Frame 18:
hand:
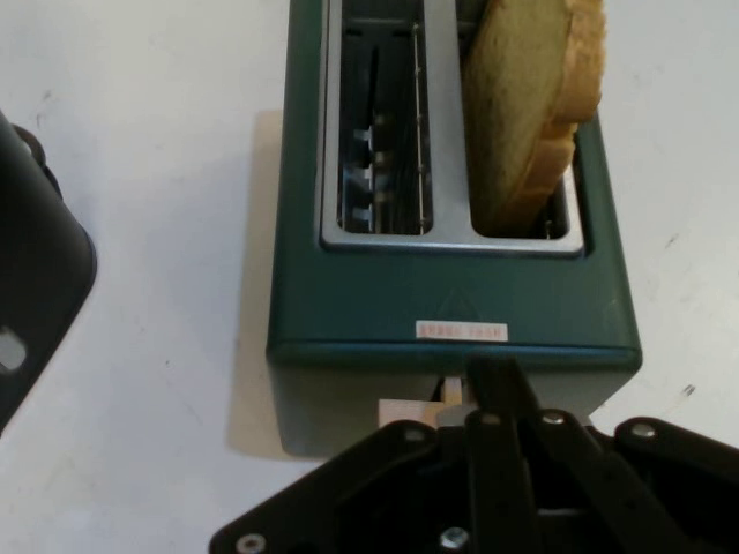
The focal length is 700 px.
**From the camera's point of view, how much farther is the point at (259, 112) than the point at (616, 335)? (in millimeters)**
230 millimeters

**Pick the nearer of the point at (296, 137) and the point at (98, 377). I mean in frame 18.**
the point at (296, 137)

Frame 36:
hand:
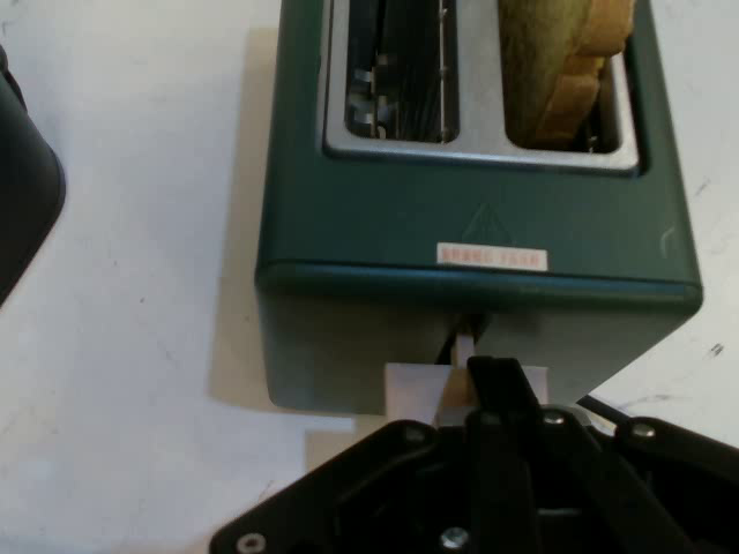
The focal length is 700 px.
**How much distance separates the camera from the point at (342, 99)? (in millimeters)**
208 millimeters

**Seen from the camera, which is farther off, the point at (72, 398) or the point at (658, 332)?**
the point at (72, 398)

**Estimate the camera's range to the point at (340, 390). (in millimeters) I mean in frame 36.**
280 millimeters

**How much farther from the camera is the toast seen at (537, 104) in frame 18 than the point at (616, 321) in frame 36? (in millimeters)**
42 millimeters

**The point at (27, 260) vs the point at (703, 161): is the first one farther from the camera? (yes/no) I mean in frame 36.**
no

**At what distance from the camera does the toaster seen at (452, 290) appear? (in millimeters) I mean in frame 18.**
235 millimeters

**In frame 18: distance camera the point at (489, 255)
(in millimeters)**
241 millimeters

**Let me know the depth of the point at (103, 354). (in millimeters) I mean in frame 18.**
382 millimeters

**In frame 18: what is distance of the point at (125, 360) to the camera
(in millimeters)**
381 millimeters

